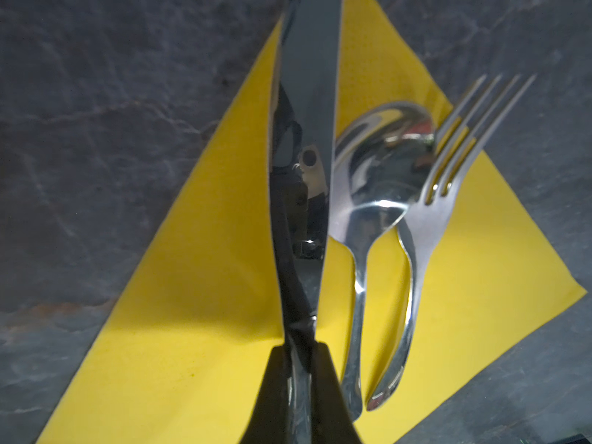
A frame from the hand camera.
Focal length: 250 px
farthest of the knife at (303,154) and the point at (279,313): The point at (279,313)
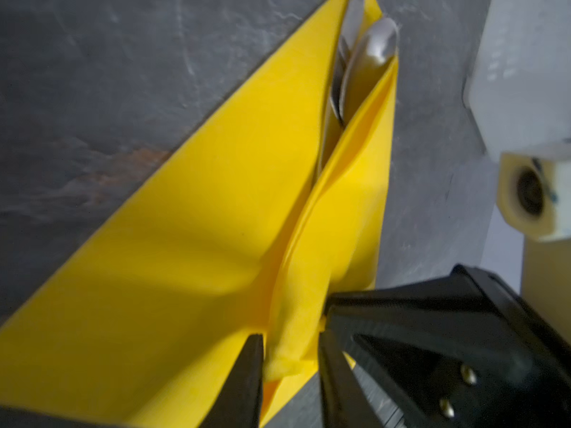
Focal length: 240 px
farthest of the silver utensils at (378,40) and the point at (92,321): The silver utensils at (378,40)
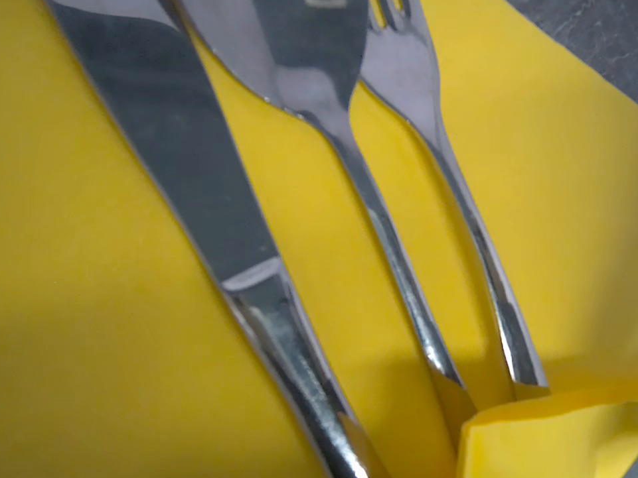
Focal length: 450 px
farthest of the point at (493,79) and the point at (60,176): The point at (493,79)
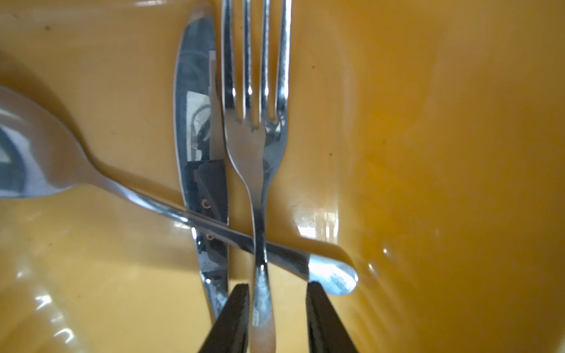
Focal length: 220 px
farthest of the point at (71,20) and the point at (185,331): The point at (185,331)
